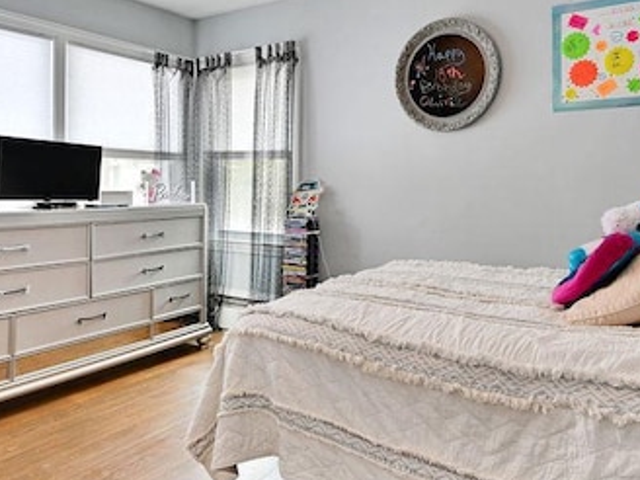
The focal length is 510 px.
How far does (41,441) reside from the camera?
261 centimetres

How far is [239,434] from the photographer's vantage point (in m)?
1.87

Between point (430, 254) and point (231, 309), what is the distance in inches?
73.1

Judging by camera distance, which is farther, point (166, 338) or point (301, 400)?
point (166, 338)

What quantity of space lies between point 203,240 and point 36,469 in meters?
1.81

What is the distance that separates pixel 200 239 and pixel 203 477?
6.43 ft

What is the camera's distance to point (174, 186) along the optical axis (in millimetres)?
4397

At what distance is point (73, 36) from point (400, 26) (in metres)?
2.31

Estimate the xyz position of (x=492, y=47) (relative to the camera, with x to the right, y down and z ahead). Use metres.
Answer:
(1.05, -1.17, 2.83)

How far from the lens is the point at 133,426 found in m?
2.72

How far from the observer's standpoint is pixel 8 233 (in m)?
2.89

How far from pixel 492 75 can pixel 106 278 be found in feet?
8.73

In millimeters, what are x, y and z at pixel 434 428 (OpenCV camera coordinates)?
(329, 512, 1456)

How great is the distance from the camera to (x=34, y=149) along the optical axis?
324 centimetres

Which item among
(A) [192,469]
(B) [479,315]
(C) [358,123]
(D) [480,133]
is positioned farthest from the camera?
(C) [358,123]

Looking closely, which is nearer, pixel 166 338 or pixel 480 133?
pixel 480 133

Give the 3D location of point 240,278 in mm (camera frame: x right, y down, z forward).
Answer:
(-611, 276, 4341)

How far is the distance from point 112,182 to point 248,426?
9.30 ft

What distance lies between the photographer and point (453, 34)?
2.98 meters

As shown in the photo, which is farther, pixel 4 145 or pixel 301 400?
pixel 4 145

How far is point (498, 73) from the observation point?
111 inches

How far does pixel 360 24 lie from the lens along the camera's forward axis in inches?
135

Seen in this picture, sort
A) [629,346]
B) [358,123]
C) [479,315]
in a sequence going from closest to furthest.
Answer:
[629,346], [479,315], [358,123]
